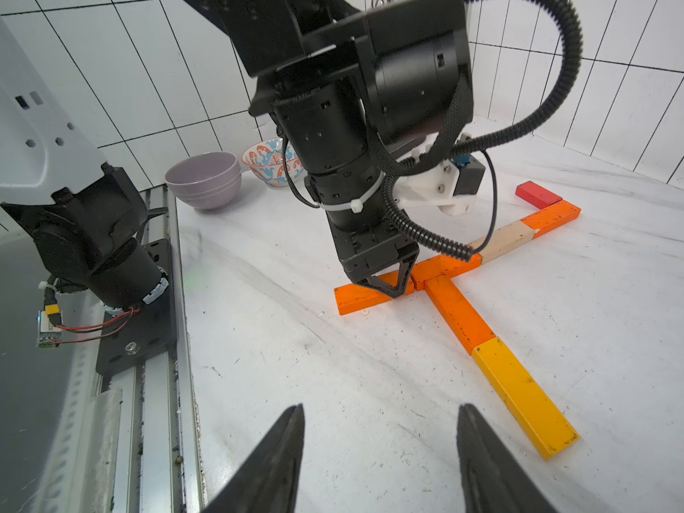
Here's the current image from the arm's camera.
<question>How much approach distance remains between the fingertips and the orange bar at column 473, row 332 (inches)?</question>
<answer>6.2 in</answer>
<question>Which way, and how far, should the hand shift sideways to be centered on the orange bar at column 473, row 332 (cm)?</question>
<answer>Right: 8.9 cm</answer>
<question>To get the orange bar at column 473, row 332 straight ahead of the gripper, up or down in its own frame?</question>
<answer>Down</answer>
